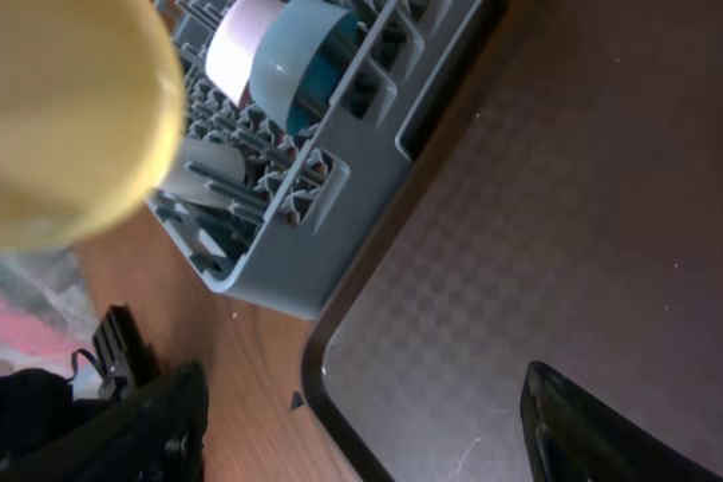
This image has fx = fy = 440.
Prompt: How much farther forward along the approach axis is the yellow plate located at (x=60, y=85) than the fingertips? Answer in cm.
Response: About 17.3 cm, forward only.

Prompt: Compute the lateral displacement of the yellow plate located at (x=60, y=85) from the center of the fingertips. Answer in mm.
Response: Something like 162 mm left.

